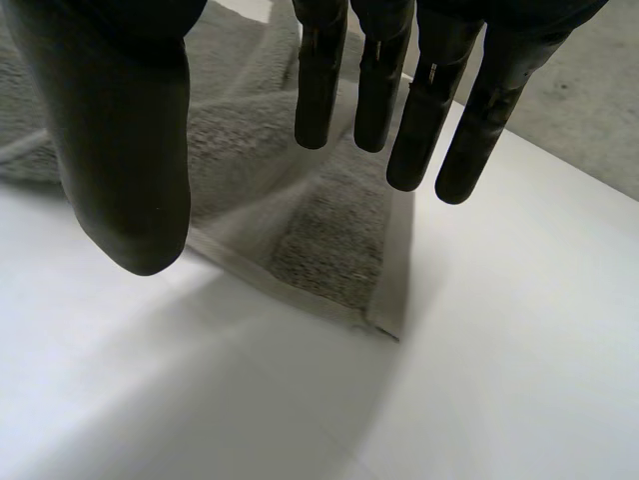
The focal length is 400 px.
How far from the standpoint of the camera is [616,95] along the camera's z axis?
47.8cm

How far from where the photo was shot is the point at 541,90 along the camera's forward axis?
519mm

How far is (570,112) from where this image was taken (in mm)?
510

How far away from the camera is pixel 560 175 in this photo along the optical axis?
474 mm

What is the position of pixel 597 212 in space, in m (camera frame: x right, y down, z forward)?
(0.305, -0.026, 0.422)

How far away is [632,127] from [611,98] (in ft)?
0.144

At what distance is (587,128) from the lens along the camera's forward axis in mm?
506

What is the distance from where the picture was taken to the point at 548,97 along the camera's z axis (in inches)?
20.37

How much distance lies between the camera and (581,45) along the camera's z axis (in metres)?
0.479

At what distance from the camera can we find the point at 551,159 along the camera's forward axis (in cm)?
51.0

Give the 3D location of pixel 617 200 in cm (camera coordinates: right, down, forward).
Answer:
(36.8, -4.4, 47.5)

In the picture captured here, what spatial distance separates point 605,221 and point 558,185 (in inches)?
2.40

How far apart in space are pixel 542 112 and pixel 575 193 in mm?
145

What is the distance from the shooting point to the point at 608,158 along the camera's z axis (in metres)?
0.505

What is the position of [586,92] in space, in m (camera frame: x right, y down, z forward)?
(0.342, -0.182, 0.493)
